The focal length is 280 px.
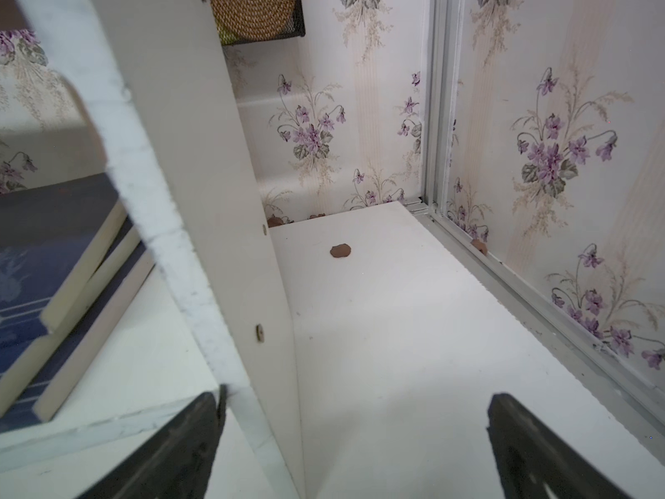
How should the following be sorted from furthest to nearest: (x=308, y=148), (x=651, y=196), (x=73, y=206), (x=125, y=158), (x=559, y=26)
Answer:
1. (x=308, y=148)
2. (x=559, y=26)
3. (x=651, y=196)
4. (x=73, y=206)
5. (x=125, y=158)

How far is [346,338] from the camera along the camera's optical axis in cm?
26.8

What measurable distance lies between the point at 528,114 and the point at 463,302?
23.8 centimetres

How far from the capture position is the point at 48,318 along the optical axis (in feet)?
0.36

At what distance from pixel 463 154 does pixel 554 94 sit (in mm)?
167

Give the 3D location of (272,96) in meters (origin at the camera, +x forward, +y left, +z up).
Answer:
(0.441, 0.092, 0.223)

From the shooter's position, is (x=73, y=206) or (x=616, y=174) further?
(x=616, y=174)

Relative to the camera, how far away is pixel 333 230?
0.44 meters

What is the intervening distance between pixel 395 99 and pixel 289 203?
252mm

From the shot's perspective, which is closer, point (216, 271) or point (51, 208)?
point (216, 271)

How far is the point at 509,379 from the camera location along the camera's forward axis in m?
0.21

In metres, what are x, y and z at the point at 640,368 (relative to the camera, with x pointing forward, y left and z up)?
(0.254, -0.299, -0.108)

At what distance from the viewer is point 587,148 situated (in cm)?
27.5

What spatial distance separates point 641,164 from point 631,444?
0.22m

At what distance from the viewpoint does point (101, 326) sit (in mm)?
128

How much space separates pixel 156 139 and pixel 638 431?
0.31 m

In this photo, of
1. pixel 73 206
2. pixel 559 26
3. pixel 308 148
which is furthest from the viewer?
pixel 308 148

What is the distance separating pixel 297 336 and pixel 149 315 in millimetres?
158

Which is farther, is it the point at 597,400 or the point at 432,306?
the point at 432,306

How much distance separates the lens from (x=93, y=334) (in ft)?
0.41

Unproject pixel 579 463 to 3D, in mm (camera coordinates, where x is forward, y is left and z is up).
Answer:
(59, -55, -44)

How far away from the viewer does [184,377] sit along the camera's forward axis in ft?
0.36

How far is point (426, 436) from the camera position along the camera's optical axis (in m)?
0.19
